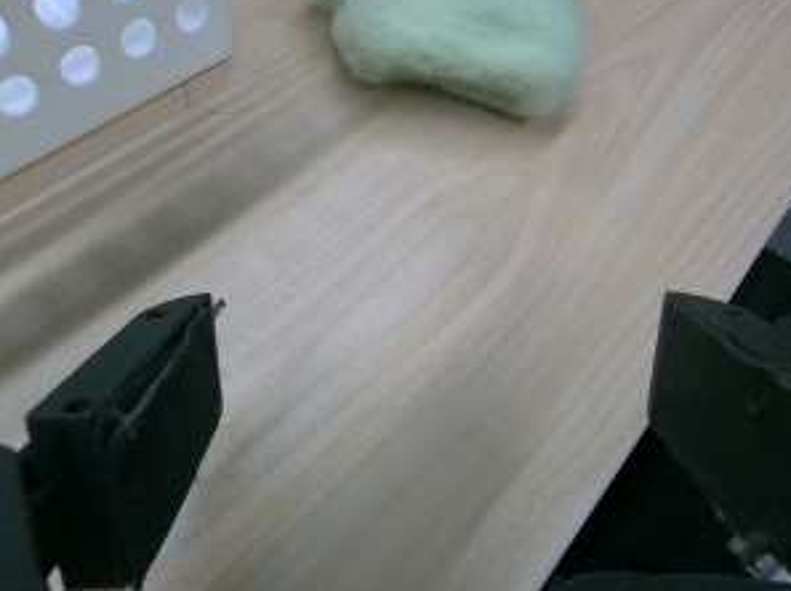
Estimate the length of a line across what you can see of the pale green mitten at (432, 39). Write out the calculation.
True span ≈ 7.0 cm
Opposite edges: (334, 39), (581, 39)
Apparent span = 581 − 334 = 247 px
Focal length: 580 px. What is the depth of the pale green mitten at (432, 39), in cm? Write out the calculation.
Distance from the camera = focal length × true span / apparent span = 580 × 7.0 / 247 = 16.4 cm
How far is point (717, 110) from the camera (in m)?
0.188
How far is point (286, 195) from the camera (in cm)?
14.6
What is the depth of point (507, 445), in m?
0.124
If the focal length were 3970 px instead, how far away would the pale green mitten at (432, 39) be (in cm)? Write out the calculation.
Distance from the camera = focal length × true span / apparent span = 3970 × 7.0 / 247 = 112.5 cm
